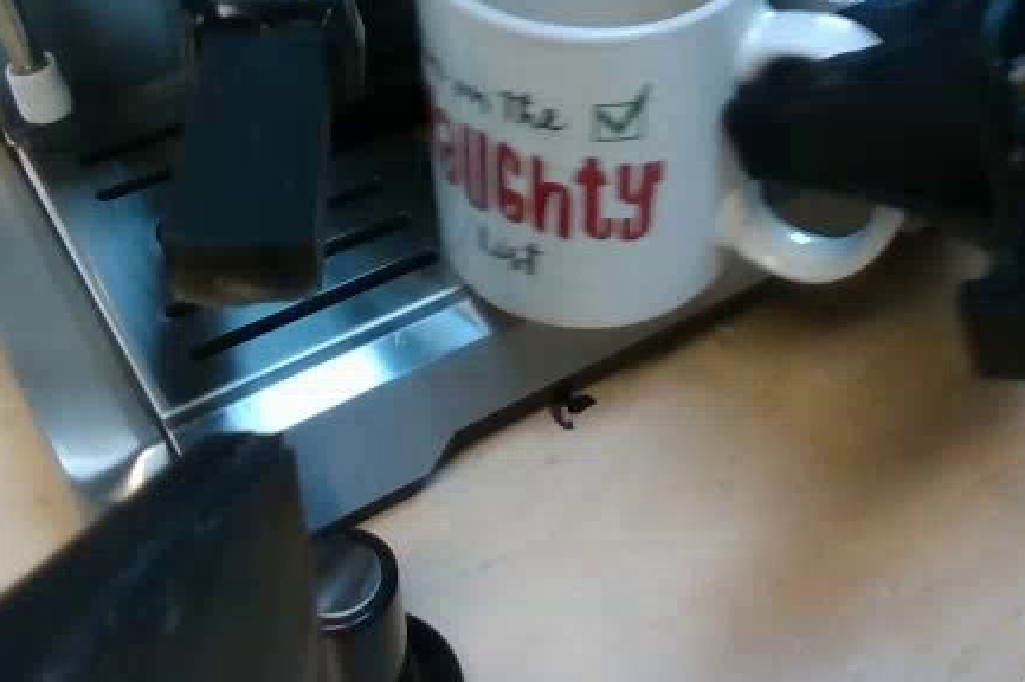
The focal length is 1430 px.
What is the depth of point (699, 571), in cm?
38.2
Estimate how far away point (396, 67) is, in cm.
42.6
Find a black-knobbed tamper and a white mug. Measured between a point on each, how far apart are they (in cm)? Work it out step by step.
Black-knobbed tamper: pixel (360, 647), depth ≈ 29.6 cm
White mug: pixel (590, 79), depth ≈ 30.1 cm
Offset in the image plane ≈ 12.6 cm
Depth offset = 30.1 - 29.6 = 0.5 cm
Total distance = sqrt(offset in the image plane^2 + depth offset^2) = sqrt(12.6^2 + 0.5^2) = 12.6 cm
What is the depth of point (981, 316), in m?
0.25
